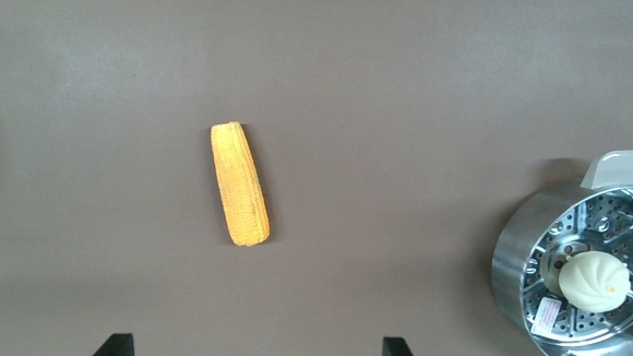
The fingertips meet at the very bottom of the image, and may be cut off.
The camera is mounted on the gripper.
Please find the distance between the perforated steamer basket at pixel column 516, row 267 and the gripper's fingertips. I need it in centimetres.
45.0
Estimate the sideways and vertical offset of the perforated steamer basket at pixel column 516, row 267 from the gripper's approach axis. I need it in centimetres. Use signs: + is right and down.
[28.9, 7.0]
